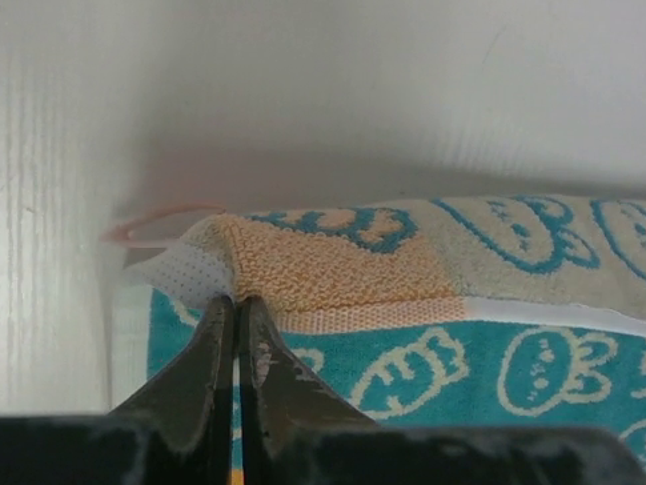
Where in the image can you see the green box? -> The camera can't see the green box from here.
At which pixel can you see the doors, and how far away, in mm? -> This photo doesn't show any doors.
Give the pixel coordinates of the towel. -> (538, 368)
